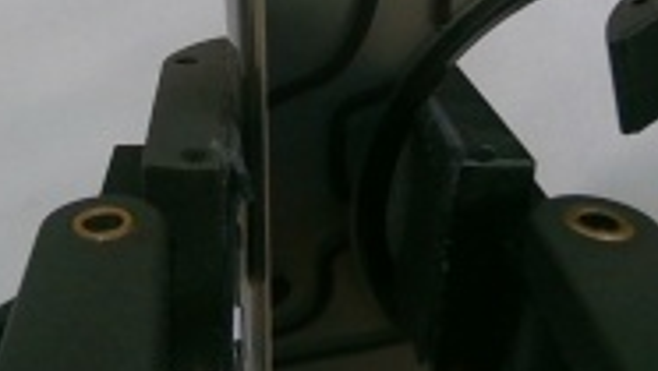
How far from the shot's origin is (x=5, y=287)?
0.688 ft

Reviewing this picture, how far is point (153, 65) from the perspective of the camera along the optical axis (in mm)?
265

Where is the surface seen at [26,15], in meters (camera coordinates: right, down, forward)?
(-0.105, -0.058, 0.251)

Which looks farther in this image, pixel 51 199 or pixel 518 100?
pixel 518 100

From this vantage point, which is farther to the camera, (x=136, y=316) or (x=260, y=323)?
(x=260, y=323)

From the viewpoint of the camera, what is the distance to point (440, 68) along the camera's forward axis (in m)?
0.08

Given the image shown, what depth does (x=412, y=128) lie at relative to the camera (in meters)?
0.09

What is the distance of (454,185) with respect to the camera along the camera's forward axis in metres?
0.07

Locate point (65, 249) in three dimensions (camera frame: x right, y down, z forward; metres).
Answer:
(-0.024, 0.006, 0.068)

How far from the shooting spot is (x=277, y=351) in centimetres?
9.3

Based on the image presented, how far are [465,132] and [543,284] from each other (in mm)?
17

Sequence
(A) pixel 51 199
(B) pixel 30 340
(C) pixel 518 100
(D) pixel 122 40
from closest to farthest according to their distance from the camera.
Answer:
(B) pixel 30 340 < (A) pixel 51 199 < (D) pixel 122 40 < (C) pixel 518 100

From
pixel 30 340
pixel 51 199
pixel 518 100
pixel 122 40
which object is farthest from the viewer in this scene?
pixel 518 100

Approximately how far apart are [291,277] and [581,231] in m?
0.03

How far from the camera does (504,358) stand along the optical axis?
0.08 metres

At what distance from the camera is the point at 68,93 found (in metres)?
0.24

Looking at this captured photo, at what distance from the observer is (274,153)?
83 mm

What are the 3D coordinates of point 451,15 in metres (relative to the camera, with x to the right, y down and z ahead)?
(0.012, -0.018, 0.080)

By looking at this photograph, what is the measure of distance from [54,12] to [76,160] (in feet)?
0.20

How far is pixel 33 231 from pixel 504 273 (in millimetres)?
174

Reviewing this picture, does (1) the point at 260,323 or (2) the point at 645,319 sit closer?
(2) the point at 645,319

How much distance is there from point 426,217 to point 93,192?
173mm
